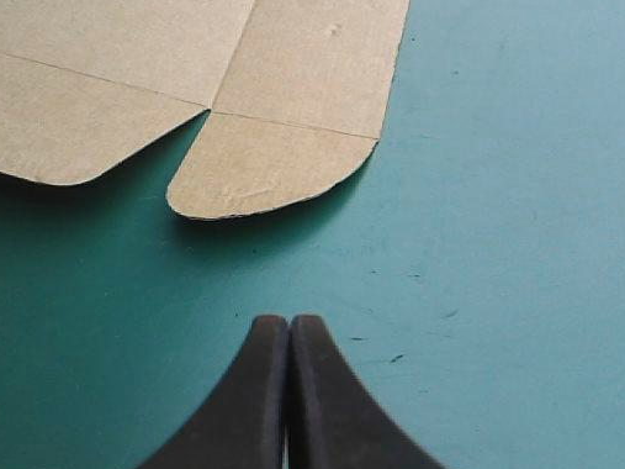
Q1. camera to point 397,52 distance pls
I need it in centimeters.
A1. Point 397,52 sits about 37.4 centimeters away.

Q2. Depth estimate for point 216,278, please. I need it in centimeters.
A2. I'd estimate 29.0 centimeters.

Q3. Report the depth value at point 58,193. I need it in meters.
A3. I'd say 0.314 meters.

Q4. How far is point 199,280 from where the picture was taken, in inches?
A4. That's 11.4 inches.

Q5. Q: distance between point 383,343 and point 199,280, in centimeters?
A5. It comes to 9.1 centimeters.

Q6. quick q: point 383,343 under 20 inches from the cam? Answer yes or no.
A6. Yes.

